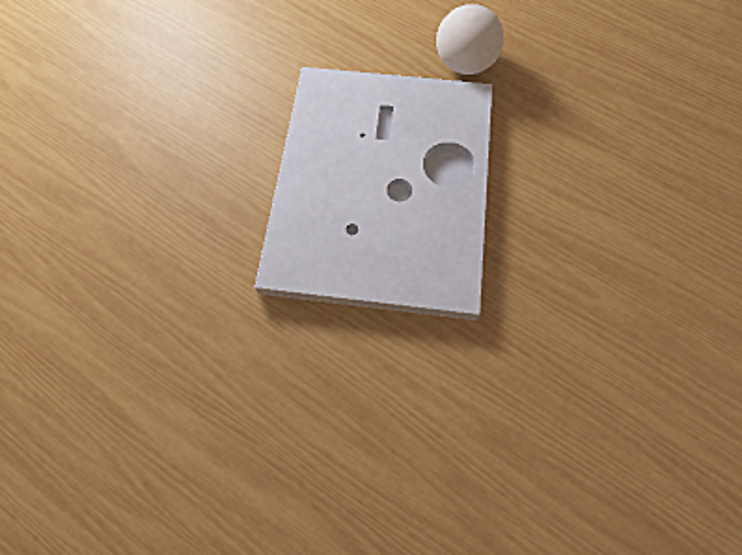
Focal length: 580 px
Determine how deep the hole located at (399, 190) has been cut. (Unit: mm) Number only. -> 10
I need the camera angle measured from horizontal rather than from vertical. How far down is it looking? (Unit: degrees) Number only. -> 71
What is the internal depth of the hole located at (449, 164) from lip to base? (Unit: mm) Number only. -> 11
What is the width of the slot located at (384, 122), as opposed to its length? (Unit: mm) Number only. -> 11
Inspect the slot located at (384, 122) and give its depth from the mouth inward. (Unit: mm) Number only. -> 7
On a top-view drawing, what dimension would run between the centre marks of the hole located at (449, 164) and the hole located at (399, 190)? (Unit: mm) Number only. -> 46
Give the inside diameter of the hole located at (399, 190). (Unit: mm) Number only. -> 20
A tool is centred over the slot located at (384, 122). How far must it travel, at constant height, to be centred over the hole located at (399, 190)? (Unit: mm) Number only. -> 64
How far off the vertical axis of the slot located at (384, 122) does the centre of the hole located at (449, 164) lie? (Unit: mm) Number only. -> 65
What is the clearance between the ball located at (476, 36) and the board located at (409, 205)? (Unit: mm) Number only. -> 8
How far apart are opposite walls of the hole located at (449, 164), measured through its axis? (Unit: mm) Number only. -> 42
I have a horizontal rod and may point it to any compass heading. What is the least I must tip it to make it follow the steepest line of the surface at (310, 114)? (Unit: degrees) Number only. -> 0
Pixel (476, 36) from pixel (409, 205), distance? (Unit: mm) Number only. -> 149
